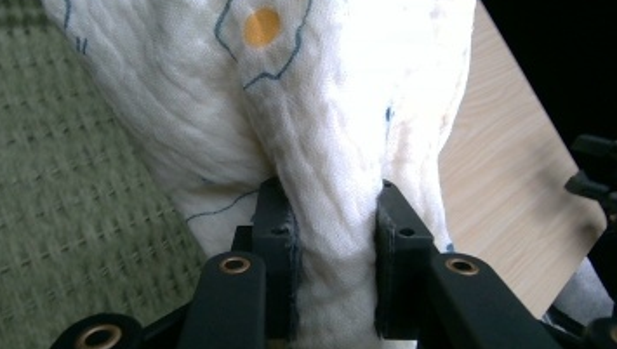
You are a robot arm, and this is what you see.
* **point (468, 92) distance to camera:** 53.4 centimetres
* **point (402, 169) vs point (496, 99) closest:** point (402, 169)
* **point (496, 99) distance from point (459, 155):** 15.6 centimetres
